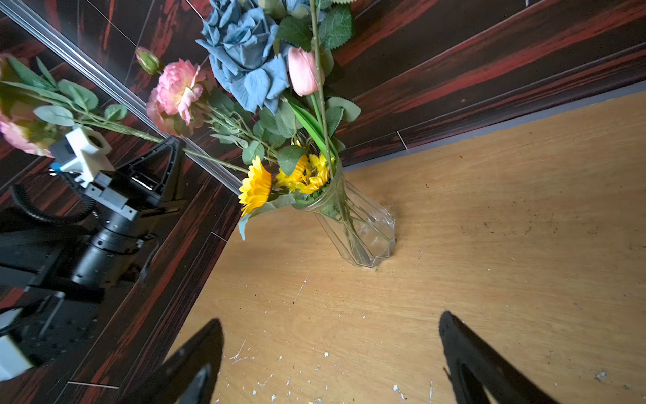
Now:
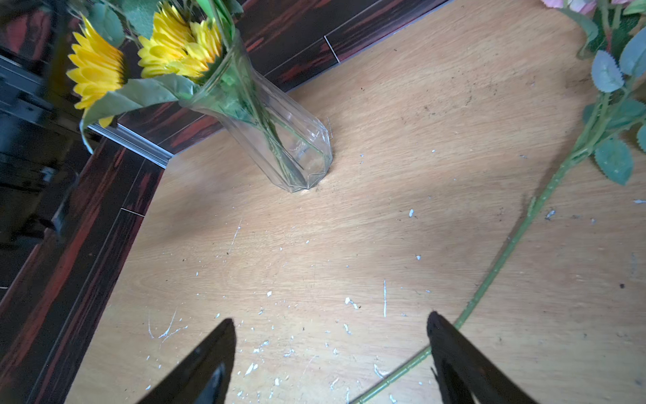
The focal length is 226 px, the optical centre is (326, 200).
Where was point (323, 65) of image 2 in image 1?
[392, 150]
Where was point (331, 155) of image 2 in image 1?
[394, 242]
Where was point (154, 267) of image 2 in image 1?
[230, 292]
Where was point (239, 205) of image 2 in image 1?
[306, 260]
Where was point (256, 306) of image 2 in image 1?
[314, 362]
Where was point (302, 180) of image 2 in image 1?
[368, 261]
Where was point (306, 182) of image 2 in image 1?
[371, 263]
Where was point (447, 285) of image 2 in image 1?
out of view
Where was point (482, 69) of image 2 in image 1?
[545, 203]
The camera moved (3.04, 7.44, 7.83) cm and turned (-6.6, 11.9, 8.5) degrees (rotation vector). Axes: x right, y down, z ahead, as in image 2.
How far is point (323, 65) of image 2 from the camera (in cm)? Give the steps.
Same point in image 1: (392, 150)
Lens distortion: small, but non-square pixels can throw off triangulation
Depth by eye ≈ 48.1 cm
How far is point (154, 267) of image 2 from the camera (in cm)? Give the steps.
Same point in image 1: (230, 292)
Lens distortion: small
Corrected for the turn = (230, 292) rotated by (6.6, -11.9, -8.5) degrees = (189, 289)
Parallax in x = 189 − 154 = 35 px
Pixels from centre = 189 − 326 = -137 px
Depth = (focal length × move right − pixels from centre × move ahead) / parallax = (226 × 3.04 − (-137) × 7.83) / 35 = (687.04 − (-1072.71)) / 35 = 1759.75 / 35 = 50.3 cm
